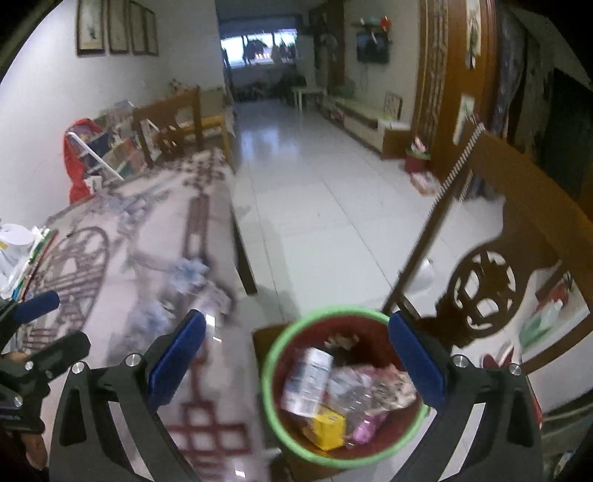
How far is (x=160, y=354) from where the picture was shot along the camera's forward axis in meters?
0.07

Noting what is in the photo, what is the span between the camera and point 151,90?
5.612 feet

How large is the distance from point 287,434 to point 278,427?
0.049 feet

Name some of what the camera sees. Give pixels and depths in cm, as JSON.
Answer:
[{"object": "trash bin", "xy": [343, 393], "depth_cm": 29.5}, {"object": "yellow box", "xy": [326, 426], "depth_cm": 25.3}, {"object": "white carton", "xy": [308, 384], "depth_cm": 29.9}]

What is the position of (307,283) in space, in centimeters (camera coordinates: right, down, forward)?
(5.6, 17.4, 118.6)

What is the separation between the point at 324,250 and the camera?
4.409 ft

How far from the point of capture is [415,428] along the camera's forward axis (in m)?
0.20

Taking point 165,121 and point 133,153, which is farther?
point 133,153

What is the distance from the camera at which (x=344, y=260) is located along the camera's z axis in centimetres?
127.9

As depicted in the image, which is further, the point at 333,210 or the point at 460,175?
the point at 333,210

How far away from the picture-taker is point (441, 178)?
1.79m

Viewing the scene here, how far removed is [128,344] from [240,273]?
2.582 ft

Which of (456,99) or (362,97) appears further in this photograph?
(362,97)

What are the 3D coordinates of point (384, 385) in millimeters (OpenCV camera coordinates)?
(138, 212, 292)

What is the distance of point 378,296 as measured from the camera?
43.64 inches

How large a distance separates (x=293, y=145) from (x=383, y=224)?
1.60 meters

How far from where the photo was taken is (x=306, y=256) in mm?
1313

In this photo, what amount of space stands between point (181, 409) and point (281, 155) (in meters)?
2.42
